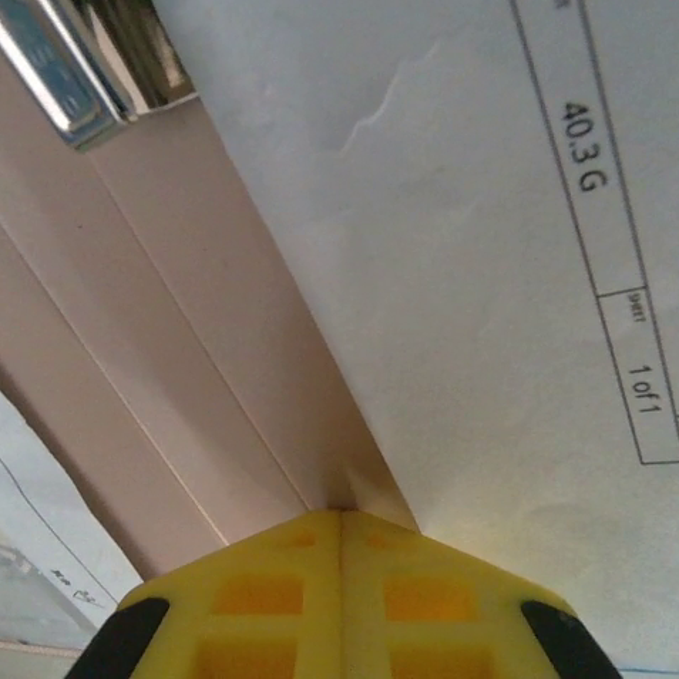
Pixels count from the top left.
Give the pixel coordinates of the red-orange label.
Not visible.

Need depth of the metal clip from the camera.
5.7 cm.

